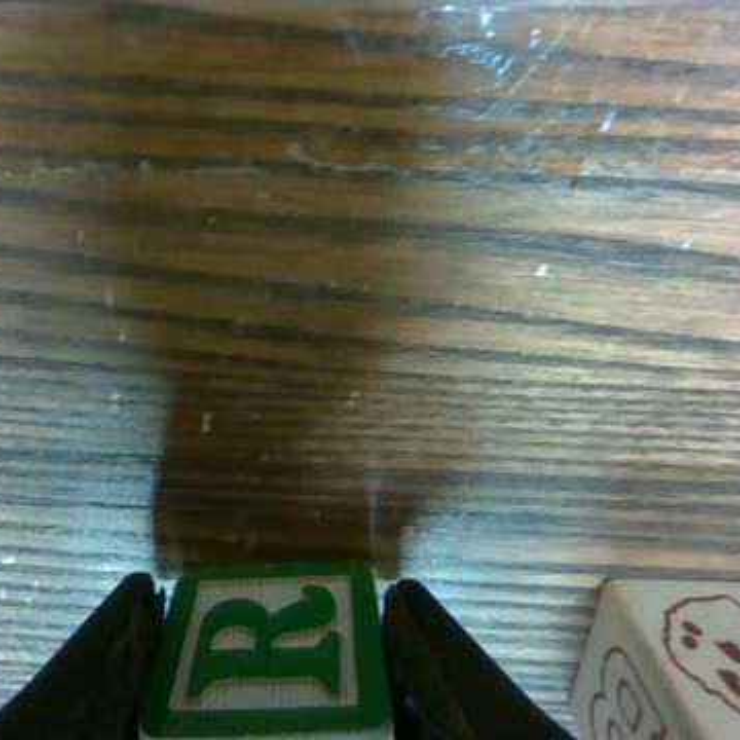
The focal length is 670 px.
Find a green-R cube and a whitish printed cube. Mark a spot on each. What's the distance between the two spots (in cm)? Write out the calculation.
Green-R cube: at (268, 671), depth ≈ 8.0 cm
Whitish printed cube: at (716, 664), depth ≈ 8.8 cm
Difference across the image ≈ 5.9 cm
Depth difference = 8.8 − 8.0 = 0.8 cm
Total distance = √(difference across the image² + depth difference²) = √(5.9² + 0.8²) = 6.0 cm
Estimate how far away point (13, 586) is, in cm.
10.7
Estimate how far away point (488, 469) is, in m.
0.096
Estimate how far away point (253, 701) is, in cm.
7.6
